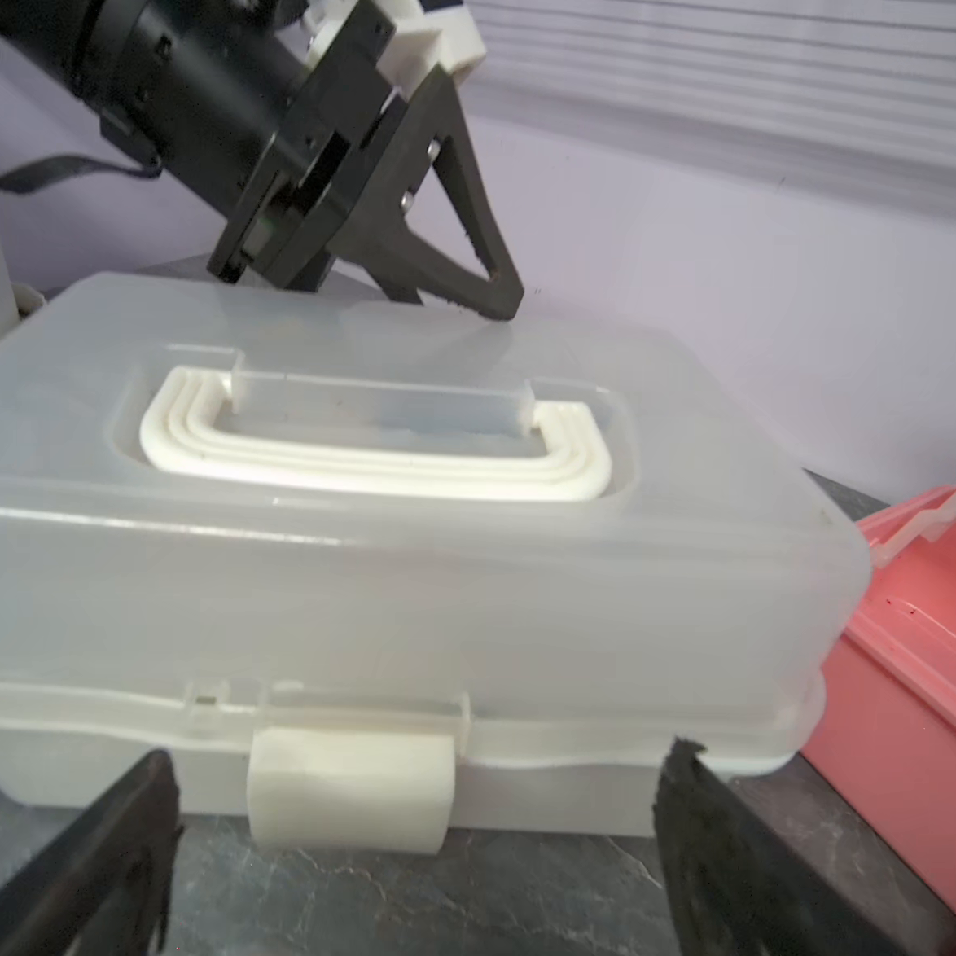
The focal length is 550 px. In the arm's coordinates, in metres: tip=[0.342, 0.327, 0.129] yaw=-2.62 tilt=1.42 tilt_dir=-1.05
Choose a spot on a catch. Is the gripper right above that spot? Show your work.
Catch: pixel (350, 791)
Going straight down, the gripper lands: below the image
Error right in the image ~ -0.012 m
Error up in the image ~ 0.023 m
Image right, in the arm's axes = (cos(yaw), sin(yaw)) = (cos(-2.62), sin(-2.62)) = (-0.867, -0.498)
Image up, in the arm's axes = (-sin(yaw), cos(yaw)) = (0.498, -0.867)
Move = error right * image right + error up * image up = -0.012 * (-0.867, -0.498) + 0.023 * (0.498, -0.867) = (0.022, -0.014) m
Target = tip + move = (0.342, 0.327) + (0.022, -0.014) = (0.364, 0.313) m
Length of the move = sqrt(0.022**2 + (-0.014)**2) = 0.026 m
Lined up (within 0.02 m)? 0.026 >= 0.02, so no
